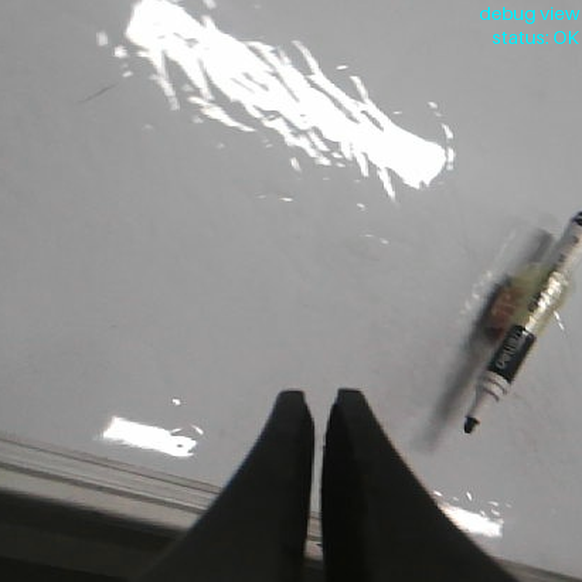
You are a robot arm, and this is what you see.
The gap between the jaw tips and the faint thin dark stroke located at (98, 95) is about 19.1 centimetres.
